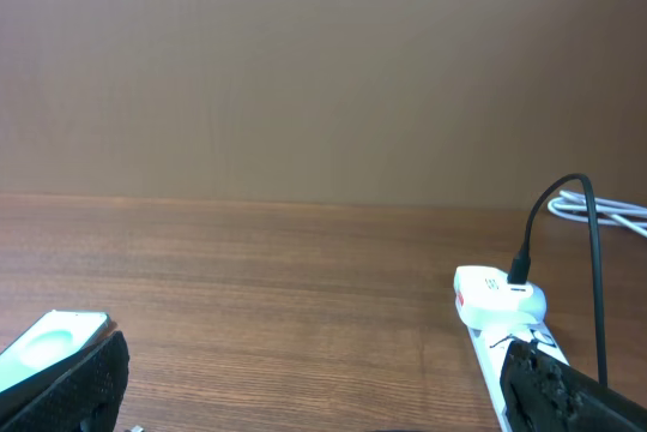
To be level with the phone, the gripper must still advance 20.7 cm.
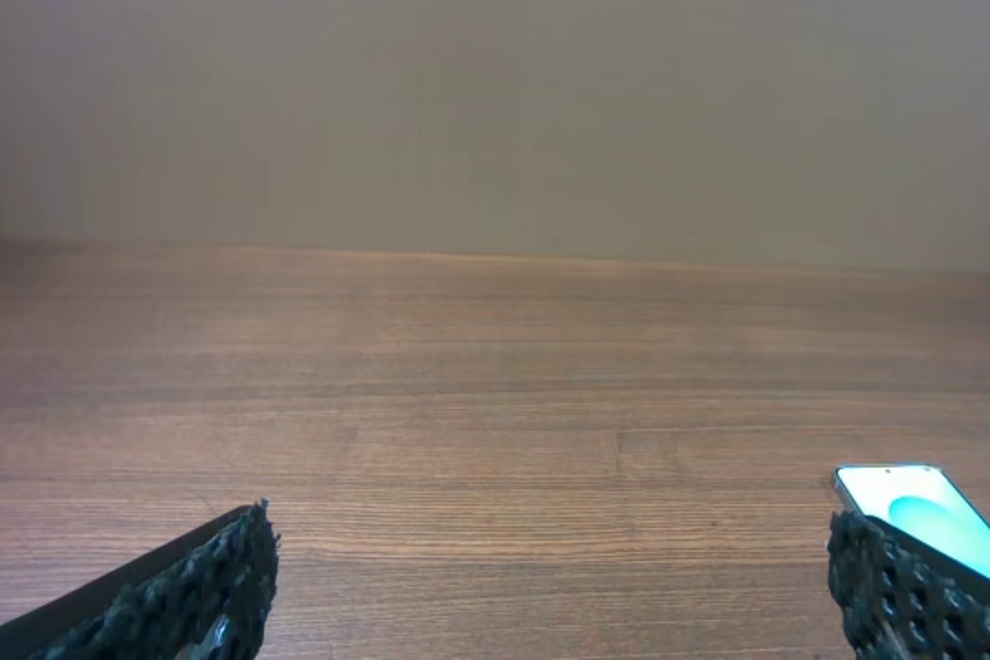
To be level with the phone, the gripper must still advance 19.7 cm.
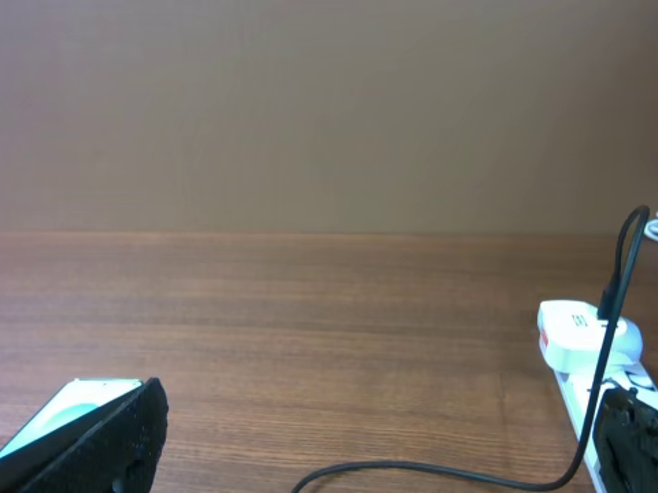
To be level with the phone, the gripper must still advance 19.8 cm.
